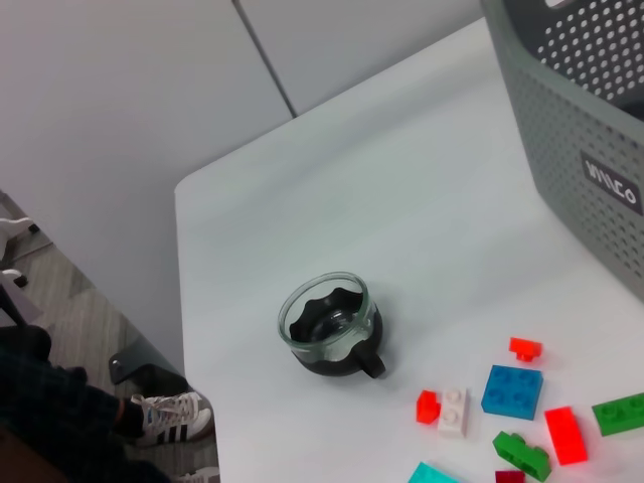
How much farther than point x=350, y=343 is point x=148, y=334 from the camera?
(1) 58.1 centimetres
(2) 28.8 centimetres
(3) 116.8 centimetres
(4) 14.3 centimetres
1
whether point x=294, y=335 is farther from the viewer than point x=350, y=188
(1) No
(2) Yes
1
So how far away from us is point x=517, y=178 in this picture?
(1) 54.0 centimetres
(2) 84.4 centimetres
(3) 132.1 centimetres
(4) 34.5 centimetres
1
